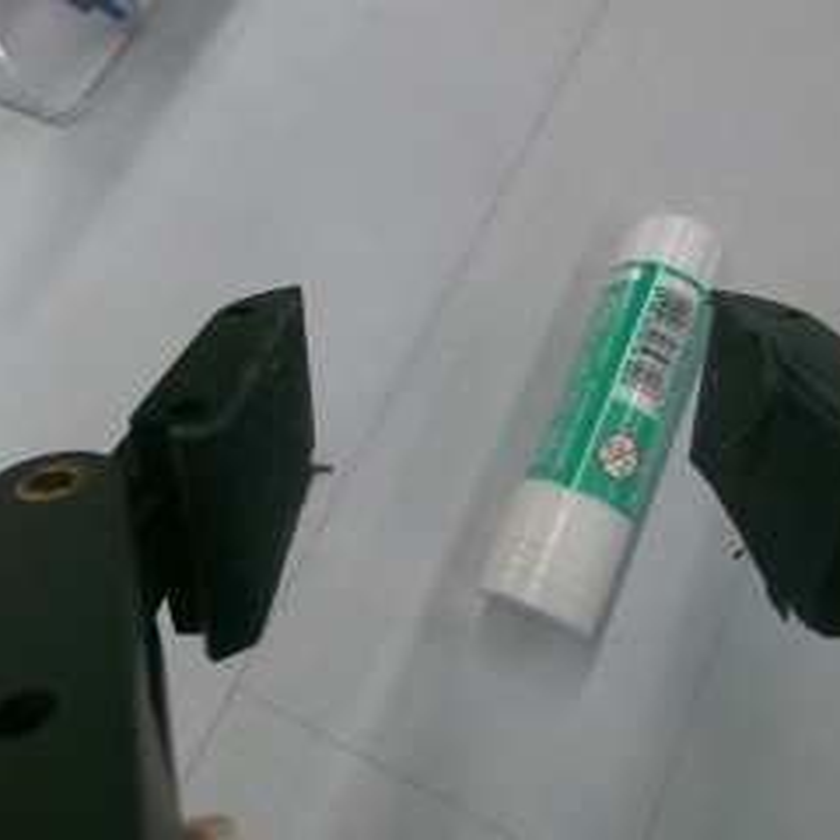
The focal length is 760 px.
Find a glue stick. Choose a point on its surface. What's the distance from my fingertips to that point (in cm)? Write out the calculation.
Where the fingertips would meet: pixel (488, 387), depth ≈ 10.8 cm
Glue stick: pixel (551, 568), depth ≈ 15.0 cm
Forward = object depth - fingertip depth = 15.0 - 10.8 = 4.2 cm
Right of the fingertips ≈ 1.4 cm
Down from the fingertips ≈ 3.4 cm
Straight-line distance = √(forward² + right² + down²) = √(4.2² + 1.4² + 3.4²) = 5.6 cm
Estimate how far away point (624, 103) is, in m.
0.21
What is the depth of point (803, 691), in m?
0.16
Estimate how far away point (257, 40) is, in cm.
22.7
